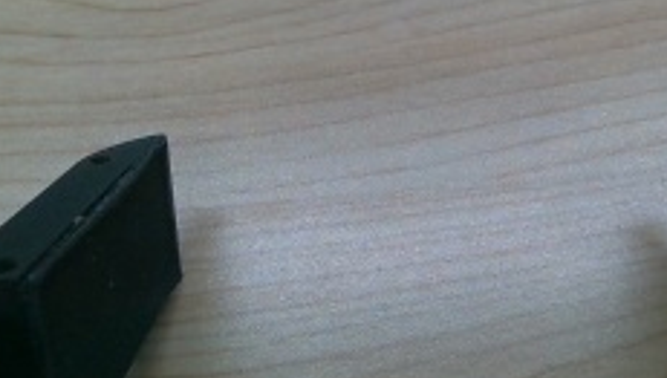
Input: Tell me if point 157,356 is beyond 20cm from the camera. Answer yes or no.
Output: No.
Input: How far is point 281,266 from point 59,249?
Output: 4.8cm.
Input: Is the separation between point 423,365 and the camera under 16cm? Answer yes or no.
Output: Yes.
